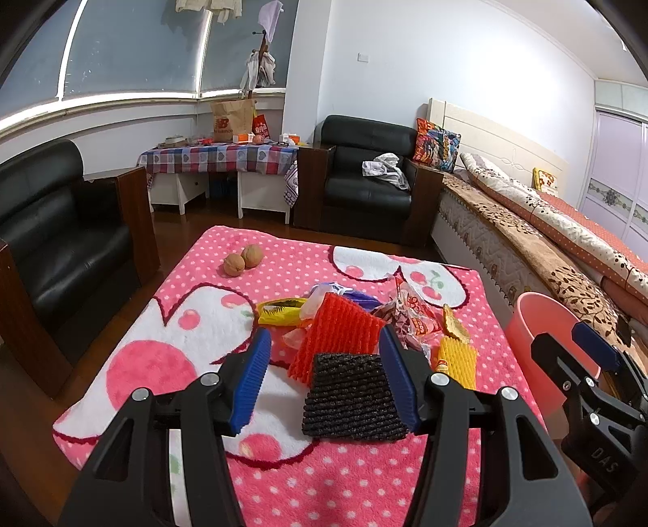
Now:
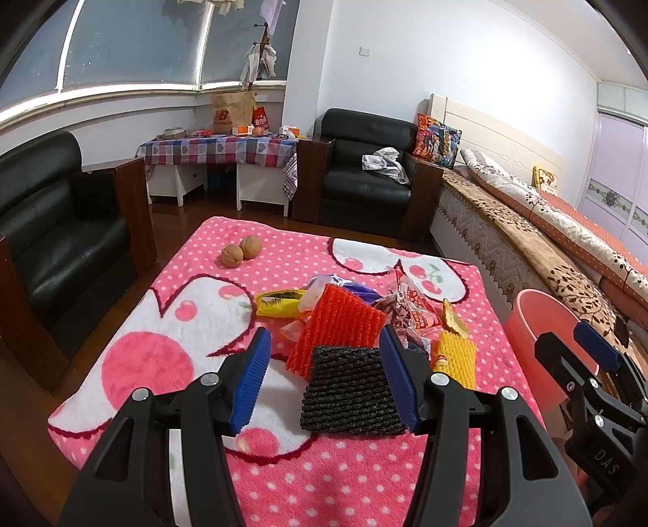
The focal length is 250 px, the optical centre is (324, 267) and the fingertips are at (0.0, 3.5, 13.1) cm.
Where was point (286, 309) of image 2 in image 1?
[288, 317]
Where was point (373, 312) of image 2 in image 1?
[372, 320]
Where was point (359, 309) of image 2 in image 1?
[358, 317]
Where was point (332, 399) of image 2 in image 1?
[333, 405]
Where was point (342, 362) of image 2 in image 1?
[342, 369]
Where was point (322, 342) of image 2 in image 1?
[323, 349]
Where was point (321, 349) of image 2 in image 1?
[321, 356]
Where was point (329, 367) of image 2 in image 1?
[330, 374]
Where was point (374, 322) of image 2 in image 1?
[373, 330]
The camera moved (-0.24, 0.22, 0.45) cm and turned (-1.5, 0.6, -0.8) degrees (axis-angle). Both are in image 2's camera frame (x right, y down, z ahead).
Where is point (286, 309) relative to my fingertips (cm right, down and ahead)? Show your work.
In image 1: (288, 317)
Lens distortion: small
With the camera's turn undone = (288, 317) rotated by (1.5, -0.6, 0.8) degrees = (285, 310)
Shift in x = 285 - 286 = -1 px, too small to triangulate
Depth ≈ 27.4 cm
Right of the camera ≈ -4.3 cm
Down from the camera ≈ 4.7 cm
Offset = (right, down, depth) - fingertips = (-4.3, 4.7, 27.4) - (0.0, 3.5, 13.1) = (-4.3, 1.2, 14.3) cm
Is that point where the fingertips would close? no
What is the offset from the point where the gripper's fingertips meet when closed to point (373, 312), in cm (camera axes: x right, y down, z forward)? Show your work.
In image 1: (372, 320)
Lens distortion: small
With the camera's turn undone = (372, 320) rotated by (1.5, -0.6, 0.8) degrees = (368, 314)
Shift in x = 368 - 373 = -5 px, too small to triangulate
Depth ≈ 20.3 cm
Right of the camera ≈ 4.1 cm
Down from the camera ≈ 3.8 cm
Offset = (right, down, depth) - fingertips = (4.1, 3.8, 20.3) - (0.0, 3.5, 13.1) = (4.1, 0.3, 7.2) cm
Is that point where the fingertips would close? no
